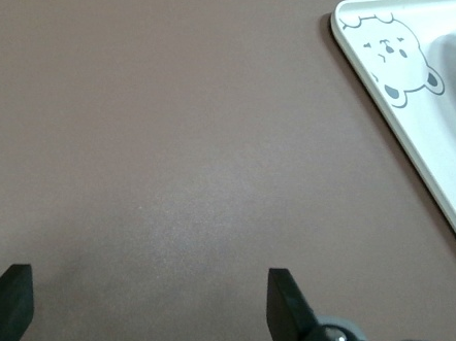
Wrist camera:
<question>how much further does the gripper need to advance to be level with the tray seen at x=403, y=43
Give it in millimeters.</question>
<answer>~233 millimeters</answer>
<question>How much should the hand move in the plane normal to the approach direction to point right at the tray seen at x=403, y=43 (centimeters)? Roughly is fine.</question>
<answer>right 23 centimeters, up 13 centimeters</answer>
